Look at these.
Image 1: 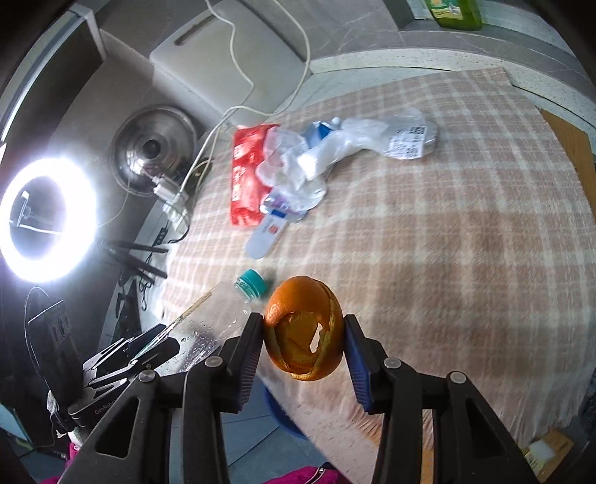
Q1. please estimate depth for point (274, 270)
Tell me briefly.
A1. Roughly 10.9 inches from the viewpoint.

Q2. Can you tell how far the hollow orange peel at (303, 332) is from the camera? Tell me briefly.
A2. Approximately 4.3 inches.

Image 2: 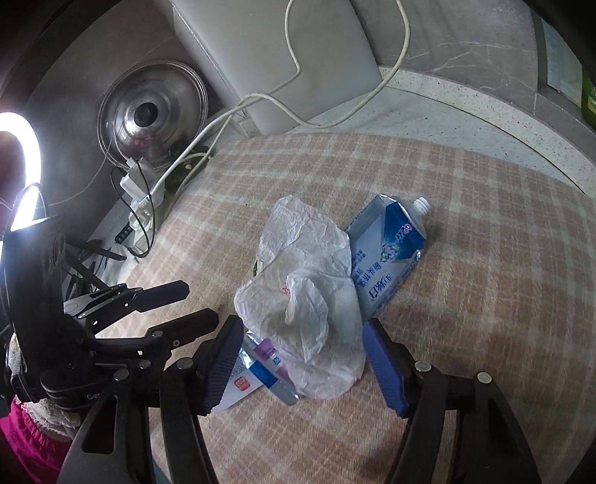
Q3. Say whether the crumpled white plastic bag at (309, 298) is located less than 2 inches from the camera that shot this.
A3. no

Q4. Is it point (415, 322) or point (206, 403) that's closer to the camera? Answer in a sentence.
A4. It looks like point (206, 403) is nearer.

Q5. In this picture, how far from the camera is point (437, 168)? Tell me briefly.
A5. Estimated at 7.6 inches.

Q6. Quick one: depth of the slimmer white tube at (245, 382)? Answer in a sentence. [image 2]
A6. It's roughly 5.7 inches from the lens.

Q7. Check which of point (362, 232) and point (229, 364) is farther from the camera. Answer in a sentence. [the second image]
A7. I think point (362, 232).

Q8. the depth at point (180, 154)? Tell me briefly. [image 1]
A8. Looks like 24.5 inches.

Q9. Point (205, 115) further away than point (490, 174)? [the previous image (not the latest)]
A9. yes

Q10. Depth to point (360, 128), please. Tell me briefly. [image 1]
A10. Maybe 8.3 inches.

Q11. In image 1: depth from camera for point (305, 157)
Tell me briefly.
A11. Depth: 9.8 inches.

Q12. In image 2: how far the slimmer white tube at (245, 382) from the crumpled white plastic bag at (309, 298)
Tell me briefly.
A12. Roughly 3.1 inches in a straight line.

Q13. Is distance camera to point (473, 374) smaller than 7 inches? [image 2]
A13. yes

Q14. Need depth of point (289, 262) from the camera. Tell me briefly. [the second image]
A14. Around 5.6 inches.

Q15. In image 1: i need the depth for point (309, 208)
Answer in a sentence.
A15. Its depth is about 10.9 inches.

